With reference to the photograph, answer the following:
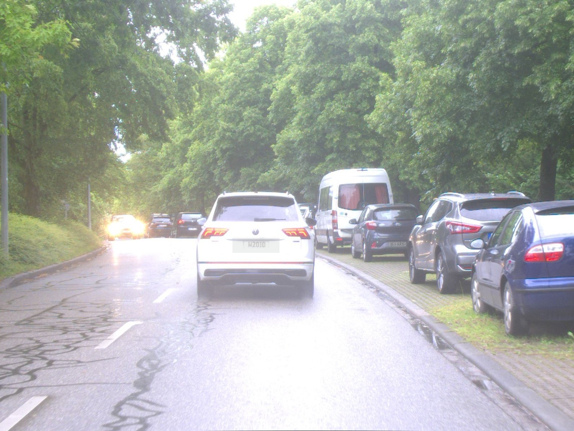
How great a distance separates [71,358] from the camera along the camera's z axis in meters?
11.7

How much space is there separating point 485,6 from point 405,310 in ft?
42.4

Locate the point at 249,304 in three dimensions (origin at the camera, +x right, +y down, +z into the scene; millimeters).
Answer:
(-545, 1273, 17715)

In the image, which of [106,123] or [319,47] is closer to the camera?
[106,123]

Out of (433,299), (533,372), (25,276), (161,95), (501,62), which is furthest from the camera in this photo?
(161,95)

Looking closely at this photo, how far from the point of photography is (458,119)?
28.2m

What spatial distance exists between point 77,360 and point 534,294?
4615 mm

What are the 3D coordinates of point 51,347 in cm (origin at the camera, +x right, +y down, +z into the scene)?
(-242, 135, 1267)

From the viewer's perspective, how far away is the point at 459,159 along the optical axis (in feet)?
93.4

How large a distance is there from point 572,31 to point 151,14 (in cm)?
887

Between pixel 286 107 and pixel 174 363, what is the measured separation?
60.1 metres

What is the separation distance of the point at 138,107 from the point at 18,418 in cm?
3371

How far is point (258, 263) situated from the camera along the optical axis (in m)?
17.8

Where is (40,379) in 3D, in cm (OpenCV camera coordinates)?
(-205, 135, 1023)

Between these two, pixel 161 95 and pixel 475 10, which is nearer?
pixel 475 10

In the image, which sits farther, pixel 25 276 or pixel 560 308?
pixel 25 276

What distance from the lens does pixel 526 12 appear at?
84.5 ft

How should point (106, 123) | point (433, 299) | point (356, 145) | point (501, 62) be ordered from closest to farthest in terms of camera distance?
point (433, 299) < point (501, 62) < point (106, 123) < point (356, 145)

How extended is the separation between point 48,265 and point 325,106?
34.3 meters

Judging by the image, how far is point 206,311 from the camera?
16.4 metres

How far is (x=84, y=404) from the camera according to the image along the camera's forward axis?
897 cm

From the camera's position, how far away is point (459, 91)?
2845 centimetres

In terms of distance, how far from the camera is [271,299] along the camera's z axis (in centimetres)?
1856
